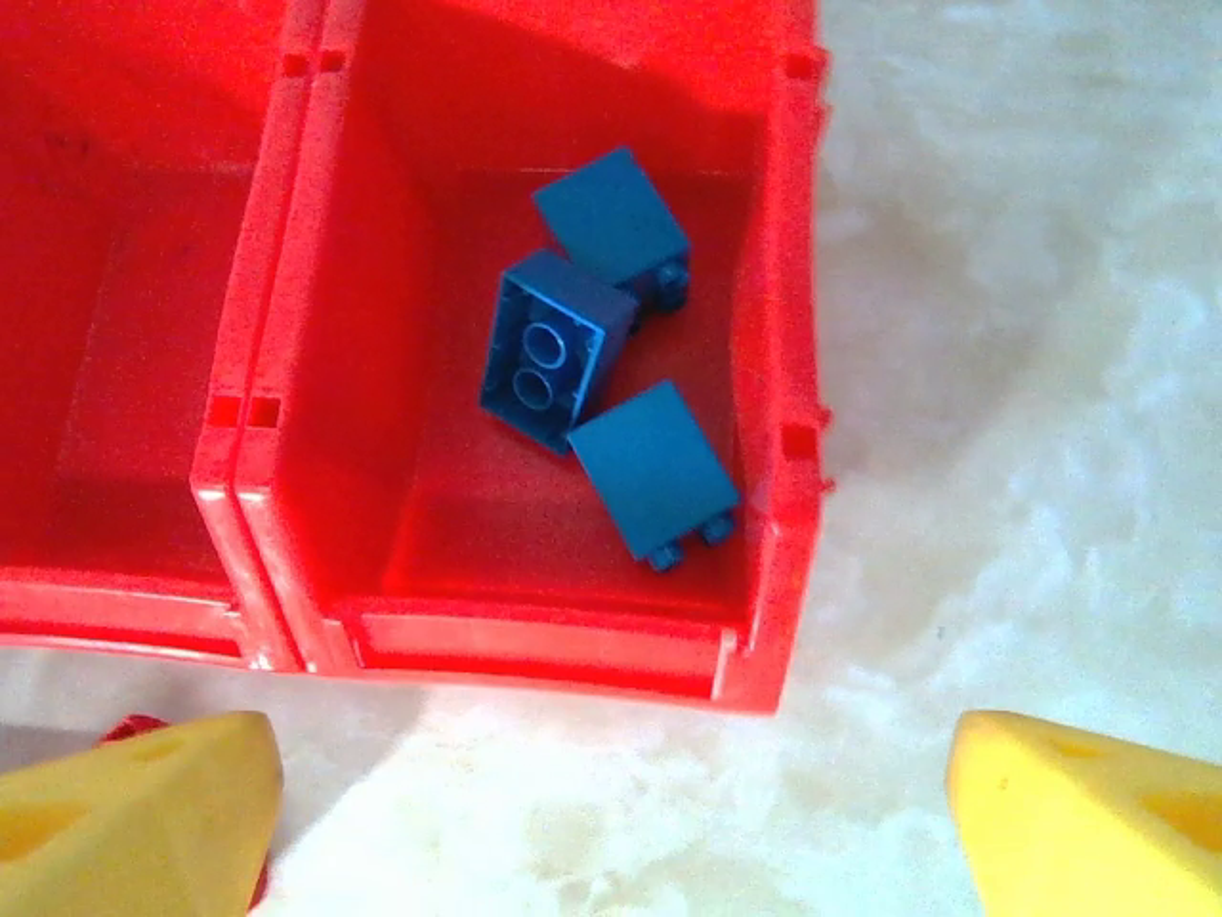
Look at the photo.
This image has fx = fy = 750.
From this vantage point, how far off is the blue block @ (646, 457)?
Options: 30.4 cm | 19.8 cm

19.8 cm

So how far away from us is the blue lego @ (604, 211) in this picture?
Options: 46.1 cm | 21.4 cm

21.4 cm

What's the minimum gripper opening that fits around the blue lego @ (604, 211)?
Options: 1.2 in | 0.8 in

1.2 in

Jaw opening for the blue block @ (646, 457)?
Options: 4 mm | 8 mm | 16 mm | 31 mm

31 mm

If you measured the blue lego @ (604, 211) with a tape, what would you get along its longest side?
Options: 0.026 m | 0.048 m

0.048 m

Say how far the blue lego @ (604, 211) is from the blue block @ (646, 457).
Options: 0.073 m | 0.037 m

0.073 m

